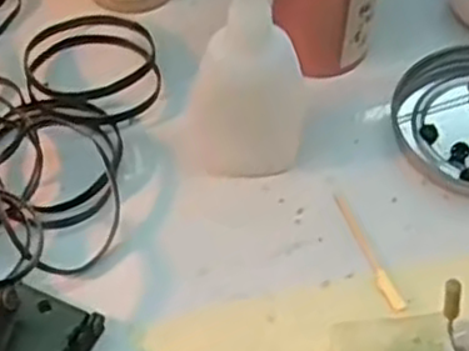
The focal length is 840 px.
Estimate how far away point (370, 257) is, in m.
0.330
